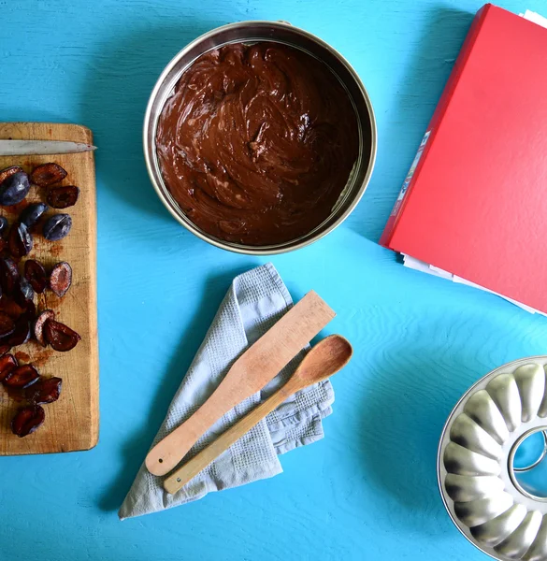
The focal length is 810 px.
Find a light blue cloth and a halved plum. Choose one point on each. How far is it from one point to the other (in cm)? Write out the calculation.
Light blue cloth: pixel (203, 380), depth: about 98.0 cm
Halved plum: pixel (41, 324), depth: about 94.6 cm
Gap across the image: about 19.9 cm
Depth gap = 98.0 - 94.6 = 3.4 cm
Straight-line distance = sqrt(gap across the image^2 + depth gap^2) = sqrt(19.9^2 + 3.4^2) = 20.2 cm
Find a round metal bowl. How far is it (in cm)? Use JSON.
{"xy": [305, 46], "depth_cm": 90.4}
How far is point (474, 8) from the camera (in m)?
0.979
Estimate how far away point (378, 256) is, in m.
1.003
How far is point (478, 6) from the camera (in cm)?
98.0
